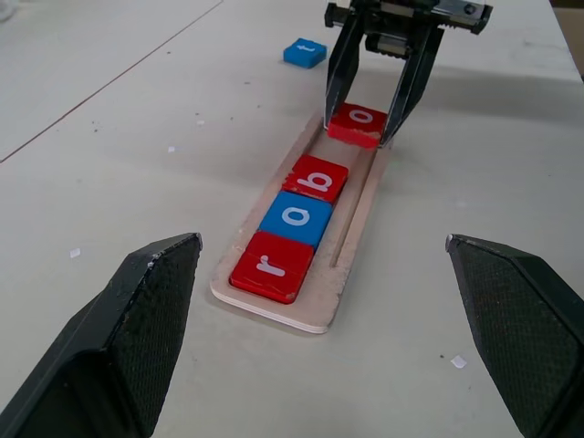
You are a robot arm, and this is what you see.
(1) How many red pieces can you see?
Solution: Three
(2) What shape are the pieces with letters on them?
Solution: Roughly square
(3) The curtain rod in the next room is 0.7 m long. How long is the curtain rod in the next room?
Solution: The curtain rod in the next room is 0.7 m long.
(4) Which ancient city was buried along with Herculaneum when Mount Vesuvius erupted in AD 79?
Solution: Pompeii was buried along with Herculaneum in that eruption.
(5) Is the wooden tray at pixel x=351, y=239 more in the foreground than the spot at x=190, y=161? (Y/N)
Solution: Y
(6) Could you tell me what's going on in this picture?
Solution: A robotic gripper is holding a red lettered tile over a wooden tray that already has a few red and blue lettered tiles in it, on a pale tabletop.
